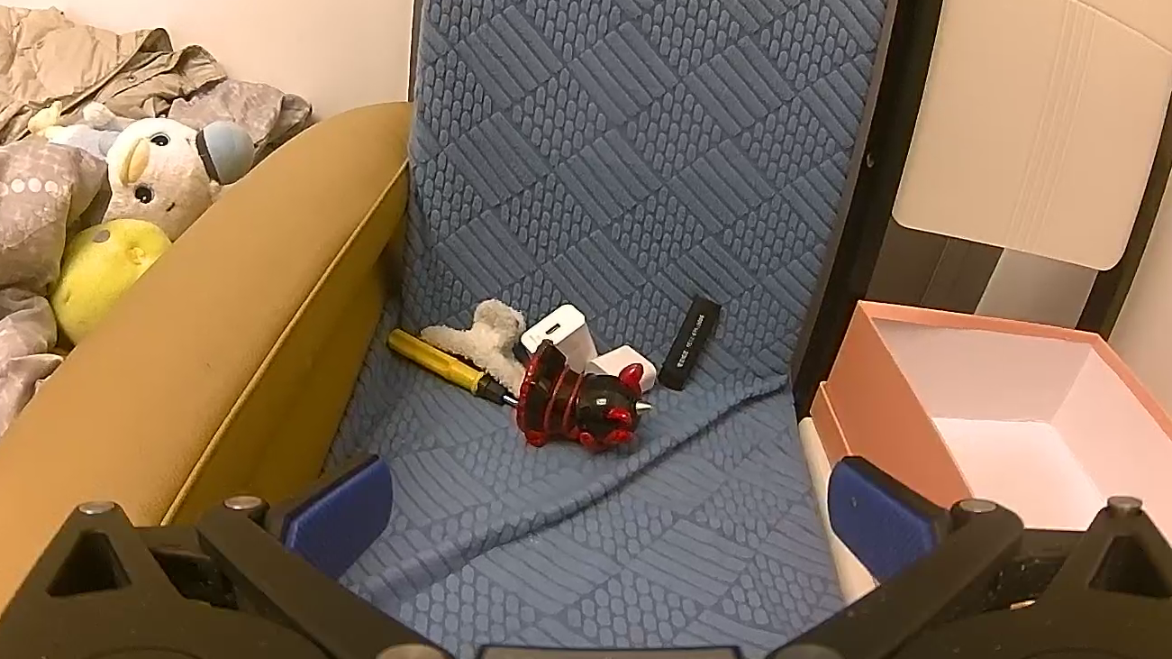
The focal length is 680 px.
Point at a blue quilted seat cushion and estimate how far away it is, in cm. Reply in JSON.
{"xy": [614, 191], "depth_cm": 57.6}
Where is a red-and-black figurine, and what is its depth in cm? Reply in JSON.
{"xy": [580, 406], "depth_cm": 53.0}
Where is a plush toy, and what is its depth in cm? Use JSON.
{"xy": [153, 171], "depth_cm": 58.3}
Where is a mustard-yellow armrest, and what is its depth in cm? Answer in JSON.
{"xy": [190, 371], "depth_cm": 31.3}
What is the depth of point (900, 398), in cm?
48.9
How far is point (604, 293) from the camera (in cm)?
62.0
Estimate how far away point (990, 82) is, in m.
0.513
